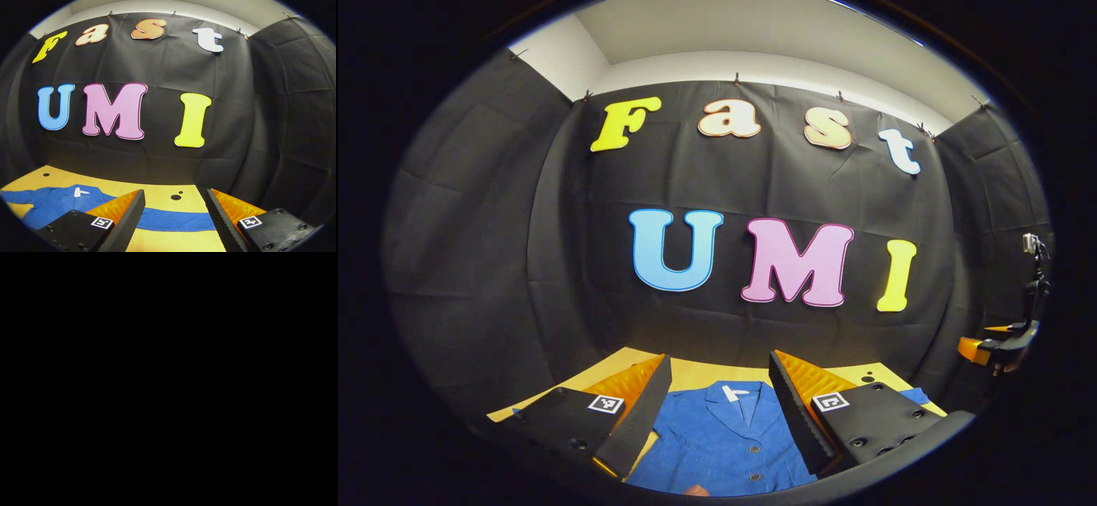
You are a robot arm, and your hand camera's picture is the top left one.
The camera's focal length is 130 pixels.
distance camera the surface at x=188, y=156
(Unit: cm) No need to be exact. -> about 69 centimetres
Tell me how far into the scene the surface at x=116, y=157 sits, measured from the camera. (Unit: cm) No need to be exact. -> about 65 centimetres
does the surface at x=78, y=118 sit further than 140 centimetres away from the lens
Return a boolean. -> false
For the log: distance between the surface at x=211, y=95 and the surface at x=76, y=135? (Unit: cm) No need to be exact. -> about 81 centimetres
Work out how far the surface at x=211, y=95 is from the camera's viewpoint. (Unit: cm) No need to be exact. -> about 68 centimetres
